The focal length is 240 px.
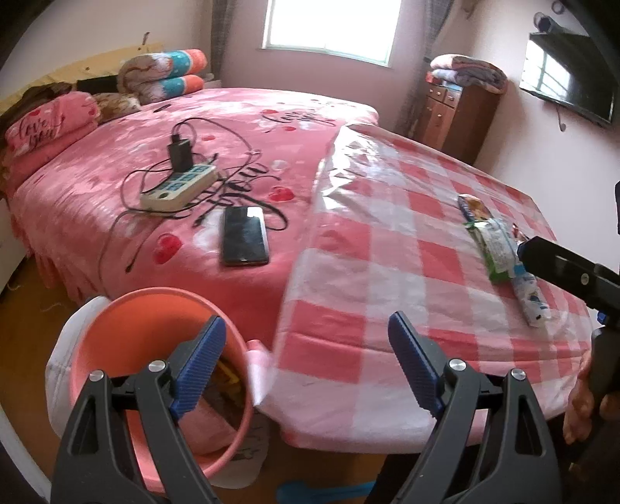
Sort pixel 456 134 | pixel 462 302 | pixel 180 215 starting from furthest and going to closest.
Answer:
pixel 456 134
pixel 180 215
pixel 462 302

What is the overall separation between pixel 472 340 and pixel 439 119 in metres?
1.910

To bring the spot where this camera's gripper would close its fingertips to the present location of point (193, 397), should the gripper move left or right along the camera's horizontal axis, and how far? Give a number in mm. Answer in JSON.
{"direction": "left", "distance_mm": 42}

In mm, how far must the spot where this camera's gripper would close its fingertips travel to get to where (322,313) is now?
45

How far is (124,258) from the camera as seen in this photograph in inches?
12.24

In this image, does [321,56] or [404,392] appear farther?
[321,56]

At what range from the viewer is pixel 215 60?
1.966 metres

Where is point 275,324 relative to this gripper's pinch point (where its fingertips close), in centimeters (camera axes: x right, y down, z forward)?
(-3.7, 5.1, 14.4)

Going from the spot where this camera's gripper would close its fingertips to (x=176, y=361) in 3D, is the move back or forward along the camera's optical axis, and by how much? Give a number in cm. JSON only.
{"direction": "back", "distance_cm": 5.7}

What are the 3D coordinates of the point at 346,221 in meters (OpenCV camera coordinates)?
(0.042, -0.034, 0.248)

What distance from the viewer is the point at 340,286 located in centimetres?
19.2

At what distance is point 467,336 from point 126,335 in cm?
37.3

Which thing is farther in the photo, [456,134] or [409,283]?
[456,134]

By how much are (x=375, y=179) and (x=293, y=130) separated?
517 millimetres

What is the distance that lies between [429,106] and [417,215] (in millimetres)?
2112

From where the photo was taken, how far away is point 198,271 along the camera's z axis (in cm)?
29.0

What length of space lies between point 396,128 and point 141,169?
2.571m

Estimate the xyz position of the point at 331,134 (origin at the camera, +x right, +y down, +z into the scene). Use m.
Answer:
(0.083, -0.398, 0.724)

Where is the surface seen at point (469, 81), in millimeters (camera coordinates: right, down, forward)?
(1032, -1091, 934)

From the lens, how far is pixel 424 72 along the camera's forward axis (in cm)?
169.7

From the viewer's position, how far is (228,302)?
28.0cm

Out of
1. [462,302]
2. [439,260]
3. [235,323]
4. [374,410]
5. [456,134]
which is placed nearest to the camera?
[374,410]

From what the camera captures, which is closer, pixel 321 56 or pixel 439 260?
pixel 439 260

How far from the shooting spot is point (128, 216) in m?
0.351

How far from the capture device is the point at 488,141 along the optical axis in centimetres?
116.9

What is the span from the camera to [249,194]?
439 mm

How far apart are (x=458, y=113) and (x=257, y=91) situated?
4.687ft
